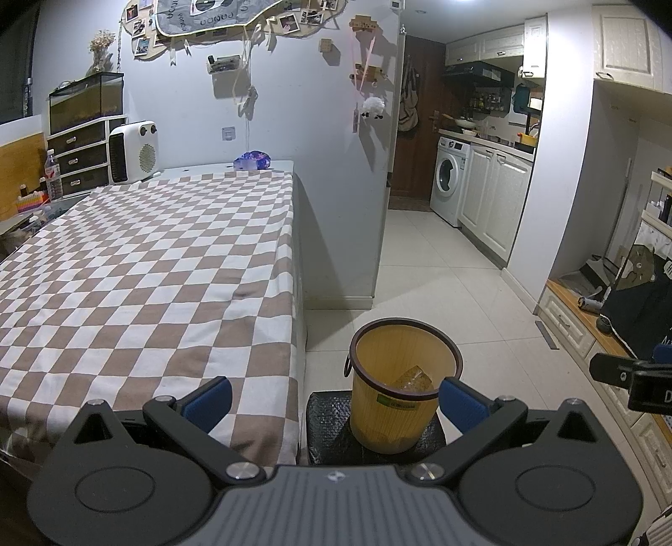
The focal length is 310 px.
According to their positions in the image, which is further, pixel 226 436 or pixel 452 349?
pixel 452 349

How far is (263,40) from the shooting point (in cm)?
85.8

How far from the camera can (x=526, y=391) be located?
1.188m

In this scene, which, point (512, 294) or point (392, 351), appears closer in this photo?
point (392, 351)

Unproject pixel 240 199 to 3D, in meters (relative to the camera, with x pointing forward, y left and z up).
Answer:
(0.681, 0.223, 0.250)

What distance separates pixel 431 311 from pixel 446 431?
752 millimetres

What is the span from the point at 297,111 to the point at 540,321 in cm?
172.7

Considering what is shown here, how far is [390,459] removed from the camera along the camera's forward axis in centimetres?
70.5

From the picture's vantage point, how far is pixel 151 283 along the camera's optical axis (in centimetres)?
37.0

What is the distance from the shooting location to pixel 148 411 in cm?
8.0

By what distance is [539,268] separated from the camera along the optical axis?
5.288 feet

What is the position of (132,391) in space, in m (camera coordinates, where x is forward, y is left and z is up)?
(0.223, 0.176, -0.074)

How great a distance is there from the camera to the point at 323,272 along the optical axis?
1488 millimetres

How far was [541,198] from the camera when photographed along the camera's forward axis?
1523mm

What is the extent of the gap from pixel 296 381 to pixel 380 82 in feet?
3.985

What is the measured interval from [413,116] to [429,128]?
0.217 meters

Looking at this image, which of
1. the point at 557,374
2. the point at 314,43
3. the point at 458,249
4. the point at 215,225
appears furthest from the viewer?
the point at 458,249

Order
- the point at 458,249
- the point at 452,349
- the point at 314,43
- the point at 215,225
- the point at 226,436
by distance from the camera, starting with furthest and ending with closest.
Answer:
the point at 458,249, the point at 314,43, the point at 452,349, the point at 215,225, the point at 226,436

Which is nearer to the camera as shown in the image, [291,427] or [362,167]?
[291,427]

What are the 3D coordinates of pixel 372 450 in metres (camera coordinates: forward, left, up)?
(0.723, -0.092, -0.361)

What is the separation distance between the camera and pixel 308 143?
113.6cm

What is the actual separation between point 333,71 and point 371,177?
0.487 meters

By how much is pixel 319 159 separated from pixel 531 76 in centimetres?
164.7
